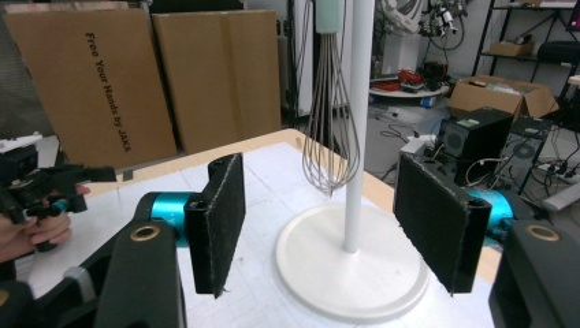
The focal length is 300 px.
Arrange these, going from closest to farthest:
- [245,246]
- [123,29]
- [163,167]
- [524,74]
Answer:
[245,246]
[163,167]
[123,29]
[524,74]

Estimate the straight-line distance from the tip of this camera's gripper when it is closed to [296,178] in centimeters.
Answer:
48.2

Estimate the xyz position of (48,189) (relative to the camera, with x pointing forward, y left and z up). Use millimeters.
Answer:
(411, 336, -35)

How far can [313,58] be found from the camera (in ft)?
4.978

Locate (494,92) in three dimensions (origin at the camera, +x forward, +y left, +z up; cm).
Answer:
(204.0, -142.3, 50.1)

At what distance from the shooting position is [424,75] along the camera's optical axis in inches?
117.83

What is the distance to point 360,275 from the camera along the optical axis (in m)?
0.366

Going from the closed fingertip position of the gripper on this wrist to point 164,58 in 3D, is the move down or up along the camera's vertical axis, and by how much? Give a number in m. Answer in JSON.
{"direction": "up", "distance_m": 0.654}

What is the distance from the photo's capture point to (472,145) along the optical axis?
4.985 ft

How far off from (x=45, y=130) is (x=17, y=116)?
200mm

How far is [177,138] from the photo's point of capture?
87.65 inches

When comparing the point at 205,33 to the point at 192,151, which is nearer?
the point at 205,33

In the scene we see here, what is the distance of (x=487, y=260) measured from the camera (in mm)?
397

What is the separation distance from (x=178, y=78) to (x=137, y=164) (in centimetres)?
66.7

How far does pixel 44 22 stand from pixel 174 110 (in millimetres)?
781

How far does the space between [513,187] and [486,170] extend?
0.498ft

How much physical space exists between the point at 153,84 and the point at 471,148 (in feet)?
6.194

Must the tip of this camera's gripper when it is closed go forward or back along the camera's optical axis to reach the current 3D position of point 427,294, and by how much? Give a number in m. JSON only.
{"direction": "forward", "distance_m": 0.240}

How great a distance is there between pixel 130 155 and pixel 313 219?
189.0cm

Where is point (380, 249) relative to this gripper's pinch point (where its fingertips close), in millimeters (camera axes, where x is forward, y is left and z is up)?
(288, -115, -107)

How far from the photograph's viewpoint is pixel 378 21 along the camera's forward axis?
8.907ft

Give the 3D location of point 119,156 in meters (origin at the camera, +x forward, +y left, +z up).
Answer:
(1.958, 1.123, 0.053)

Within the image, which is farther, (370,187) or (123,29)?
(123,29)

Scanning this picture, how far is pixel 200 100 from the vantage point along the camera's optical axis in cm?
199.0

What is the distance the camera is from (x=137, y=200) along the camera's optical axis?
55.3 centimetres

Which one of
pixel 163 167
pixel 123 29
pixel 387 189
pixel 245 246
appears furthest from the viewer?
pixel 123 29

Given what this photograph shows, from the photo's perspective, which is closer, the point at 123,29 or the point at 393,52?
the point at 123,29
